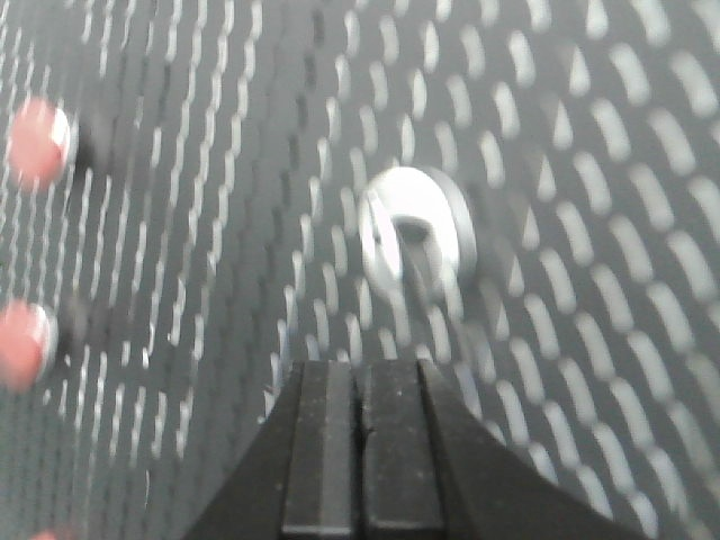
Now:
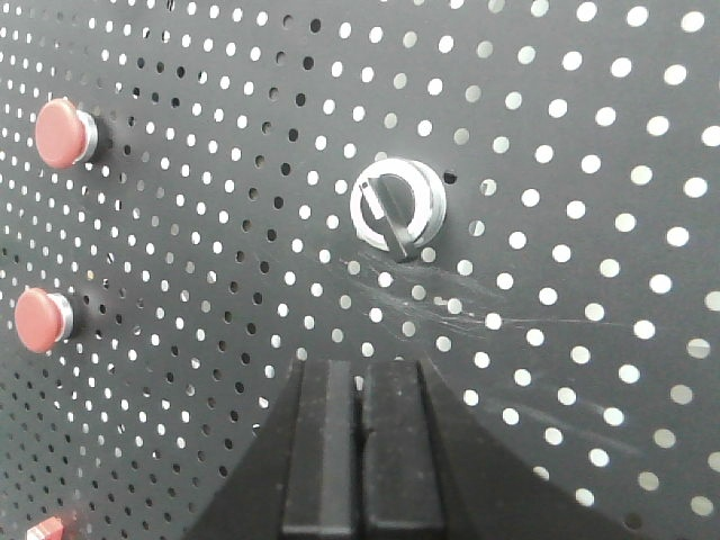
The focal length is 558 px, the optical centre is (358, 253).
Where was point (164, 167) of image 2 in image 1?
[151, 171]
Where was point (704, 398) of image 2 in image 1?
out of view
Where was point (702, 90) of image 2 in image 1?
out of view
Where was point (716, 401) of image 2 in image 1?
out of view
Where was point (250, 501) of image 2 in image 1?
on the gripper
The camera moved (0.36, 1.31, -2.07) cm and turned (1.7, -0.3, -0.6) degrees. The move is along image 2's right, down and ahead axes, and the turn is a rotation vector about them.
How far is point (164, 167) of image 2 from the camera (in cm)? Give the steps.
Same point in image 1: (151, 171)
Lens distortion: small
Without the rotation = (151, 171) rotated by (-1.7, 0.3, 0.6) degrees = (156, 186)
Shift in y = 186 - 167 = 19 px
Pixels from centre = 186 - 253 = -67 px
Depth = (focal length * move down - pixels from centre * move ahead) / shift = (558 * 1.31 - (-67) * (-2.07)) / 19 = (730.98 - 138.69) / 19 = 592.29 / 19 = 31.2 cm
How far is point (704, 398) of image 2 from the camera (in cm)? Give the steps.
Same point in image 1: out of view, so can't triangulate
Depth by eye ~ 18.8 cm
